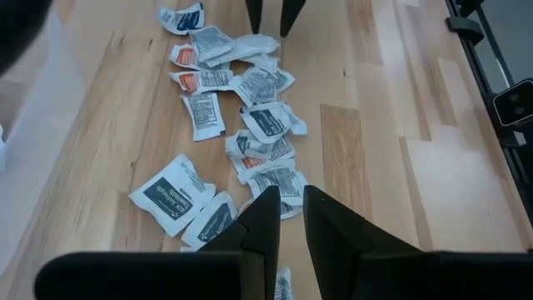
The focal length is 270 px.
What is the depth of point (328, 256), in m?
0.08
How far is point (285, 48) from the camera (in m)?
0.31
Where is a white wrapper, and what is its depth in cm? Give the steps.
Pixel: (175, 195)
Endpoints: (153, 215), (196, 172)
Size in the image = √((196 - 153)² + (215 - 172)²) = 61 px
True size ≈ 4.6 cm
Depth = focal length · true size / size in the image = 270 · 4.6 / 61 = 20.4 cm
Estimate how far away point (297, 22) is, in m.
0.34
